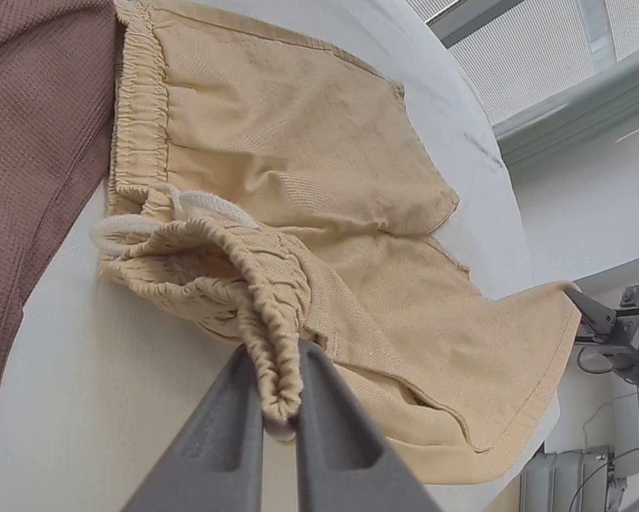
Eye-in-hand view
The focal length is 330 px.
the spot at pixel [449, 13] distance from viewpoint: 115.0 cm
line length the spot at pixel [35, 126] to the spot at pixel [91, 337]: 10.7 cm
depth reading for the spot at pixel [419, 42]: 82.1 cm
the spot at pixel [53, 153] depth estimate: 12.4 cm
